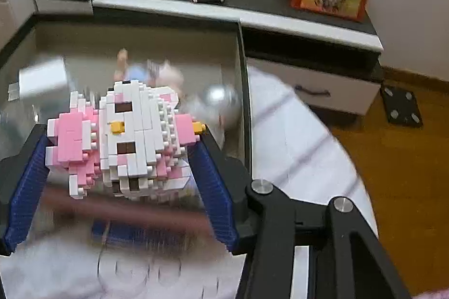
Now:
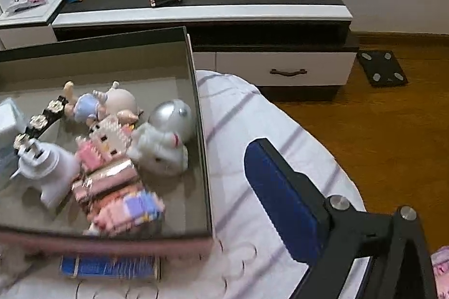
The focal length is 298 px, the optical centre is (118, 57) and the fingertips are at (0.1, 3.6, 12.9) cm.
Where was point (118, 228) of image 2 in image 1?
[160, 199]
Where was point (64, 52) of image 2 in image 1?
[119, 23]
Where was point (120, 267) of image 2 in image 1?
[150, 239]
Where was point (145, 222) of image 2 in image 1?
[187, 196]
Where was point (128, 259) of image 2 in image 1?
[159, 232]
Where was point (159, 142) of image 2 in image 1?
[204, 120]
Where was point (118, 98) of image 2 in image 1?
[170, 74]
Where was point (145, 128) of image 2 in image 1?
[194, 105]
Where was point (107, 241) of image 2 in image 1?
[140, 210]
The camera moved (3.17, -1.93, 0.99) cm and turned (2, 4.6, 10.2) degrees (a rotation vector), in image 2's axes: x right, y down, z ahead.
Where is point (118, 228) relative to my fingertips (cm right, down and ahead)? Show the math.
In image 1: (160, 199)
Lens distortion: too large to triangulate
Depth by eye ≈ 17.5 cm
Right of the camera ≈ 0.0 cm
Down from the camera ≈ 11.4 cm
From the fingertips = (right, down, depth) - fingertips = (0.0, 11.4, 17.5) - (0.1, 3.6, 12.9) = (-0.1, 7.8, 4.6) cm
If I closed now, would that point be between the fingertips? no
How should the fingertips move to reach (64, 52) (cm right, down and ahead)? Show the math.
In image 1: (119, 23)
Lens distortion: small
With the camera's turn undone = (119, 23) rotated by (-2, -4.6, -10.2) degrees = (90, 36)
Parallax in x = 90 - 64 = 26 px
Pixels from centre = 90 - 118 = -28 px
Depth = (focal length · move right - pixels from centre · move ahead) / parallax = (298 · 3.17 - (-28) · 0.99) / 26 = (944.66 - (-27.72)) / 26 = 972.38 / 26 = 37.4 cm
Right of the camera = (x - centre x) · depth / focal length = (64 - 118) · 37.4 / 298 = -6.8 cm
Down from the camera = (y - centre y) · depth / focal length = (52 - 57) · 37.4 / 298 = -0.6 cm
From the fingertips = (right, down, depth) - fingertips = (-6.8, -0.6, 37.4) - (0.1, 3.6, 12.9) = (-6.9, -4.2, 24.5) cm
If I closed now, would that point be between the fingertips? no
